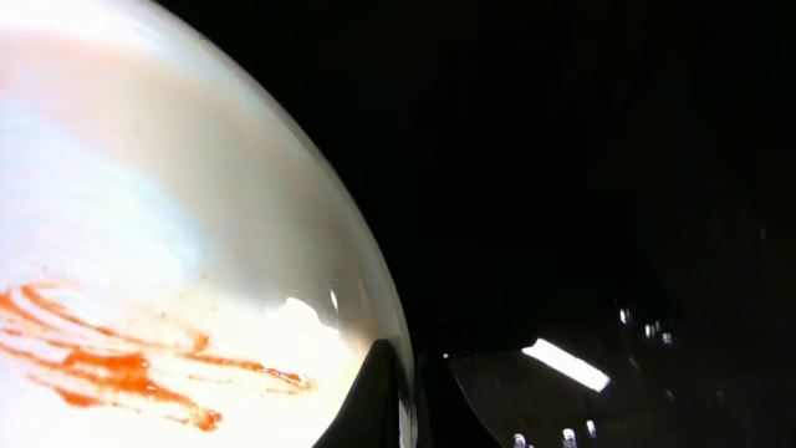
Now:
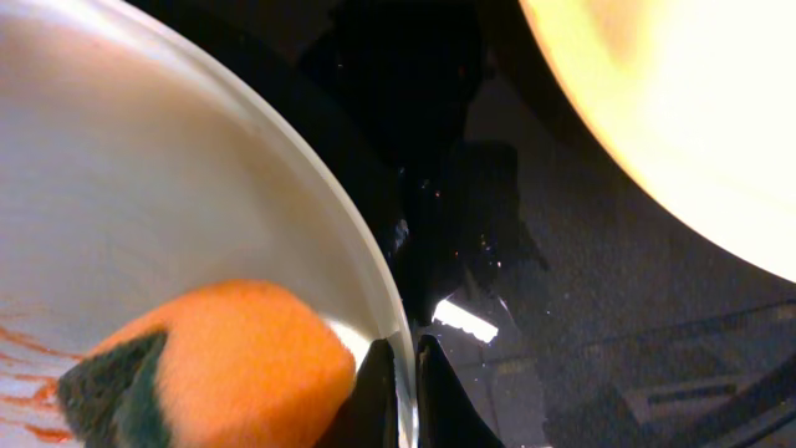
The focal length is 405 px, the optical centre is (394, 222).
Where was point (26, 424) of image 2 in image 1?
out of view
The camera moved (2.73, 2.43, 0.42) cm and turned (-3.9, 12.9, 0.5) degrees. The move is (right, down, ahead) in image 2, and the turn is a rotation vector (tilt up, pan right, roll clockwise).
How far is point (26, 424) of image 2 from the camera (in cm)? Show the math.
Same point in image 1: out of view, so can't triangulate
Estimated depth ~ 11.3 cm
